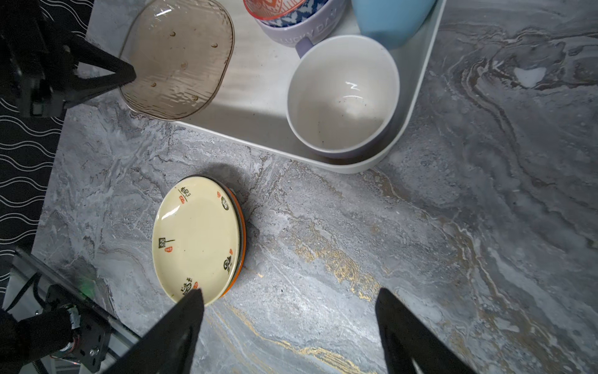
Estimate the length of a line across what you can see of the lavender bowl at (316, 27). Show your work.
Physical size ≈ 8.1 cm
Opposite edges: (268, 36), (341, 16)
Apparent size = sqrt((341 - 268)^2 + (36 - 16)^2) = 76 px
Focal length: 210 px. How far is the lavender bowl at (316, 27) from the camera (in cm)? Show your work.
Depth = focal length * physical size / apparent size = 210 * 8.1 / 76 = 22.4 cm
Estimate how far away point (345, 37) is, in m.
0.160
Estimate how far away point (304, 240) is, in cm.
24.8
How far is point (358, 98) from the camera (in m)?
0.229
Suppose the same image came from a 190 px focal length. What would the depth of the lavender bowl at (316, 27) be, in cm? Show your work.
Depth = focal length * physical size / apparent size = 190 * 8.1 / 76 = 20.2 cm
